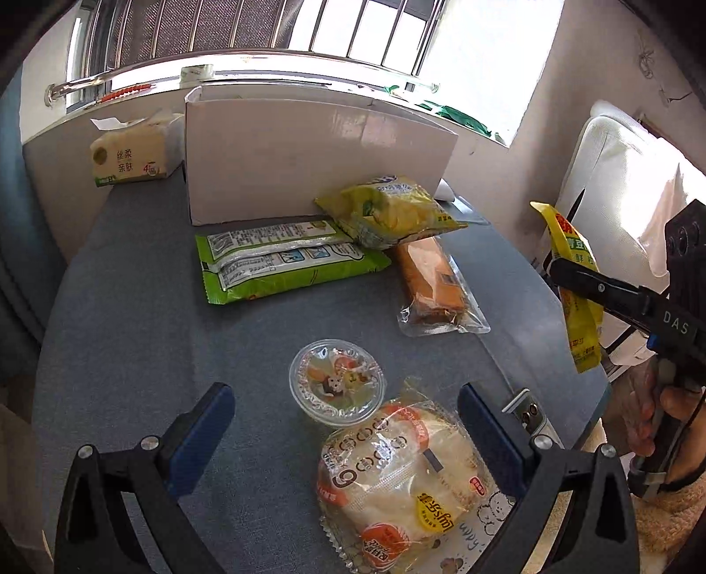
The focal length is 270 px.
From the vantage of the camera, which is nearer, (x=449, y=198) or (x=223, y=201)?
(x=223, y=201)

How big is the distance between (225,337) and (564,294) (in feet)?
0.73

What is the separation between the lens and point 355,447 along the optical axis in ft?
0.38

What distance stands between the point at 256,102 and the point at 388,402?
0.23 m

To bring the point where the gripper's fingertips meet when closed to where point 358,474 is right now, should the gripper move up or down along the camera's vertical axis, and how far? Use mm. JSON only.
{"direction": "down", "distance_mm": 39}

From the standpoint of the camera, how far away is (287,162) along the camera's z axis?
214mm

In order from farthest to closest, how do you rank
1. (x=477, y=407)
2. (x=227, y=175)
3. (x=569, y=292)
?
(x=227, y=175)
(x=569, y=292)
(x=477, y=407)

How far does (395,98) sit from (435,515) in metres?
0.88

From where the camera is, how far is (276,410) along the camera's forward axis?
13.7cm

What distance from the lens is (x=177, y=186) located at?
0.27 meters

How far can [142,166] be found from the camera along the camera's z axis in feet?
0.80

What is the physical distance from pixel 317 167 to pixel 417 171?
0.392 ft

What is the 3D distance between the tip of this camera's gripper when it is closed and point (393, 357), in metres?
0.06

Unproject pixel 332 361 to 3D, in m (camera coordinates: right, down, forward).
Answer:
(-0.008, 0.028, 0.134)

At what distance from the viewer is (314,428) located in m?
0.14

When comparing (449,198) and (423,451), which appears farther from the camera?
(449,198)

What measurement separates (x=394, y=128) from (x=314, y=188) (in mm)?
101

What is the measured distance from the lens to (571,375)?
0.694ft

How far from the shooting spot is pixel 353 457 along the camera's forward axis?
0.11 m

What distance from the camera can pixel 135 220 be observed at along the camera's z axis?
20.9cm

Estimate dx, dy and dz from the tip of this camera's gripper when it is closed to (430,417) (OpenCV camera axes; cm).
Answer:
(4.4, 2.5, 0.1)

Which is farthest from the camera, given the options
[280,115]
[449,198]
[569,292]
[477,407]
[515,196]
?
[515,196]

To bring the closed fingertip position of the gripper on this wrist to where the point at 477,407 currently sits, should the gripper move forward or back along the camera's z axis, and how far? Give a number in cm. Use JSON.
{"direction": "back", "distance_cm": 4.3}

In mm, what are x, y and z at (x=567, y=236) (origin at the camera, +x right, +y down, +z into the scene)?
(155, -49, 142)

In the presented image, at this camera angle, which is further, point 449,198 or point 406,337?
point 449,198

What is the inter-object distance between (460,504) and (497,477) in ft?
0.14

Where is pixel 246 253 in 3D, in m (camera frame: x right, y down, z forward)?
(-0.075, -0.039, 0.189)
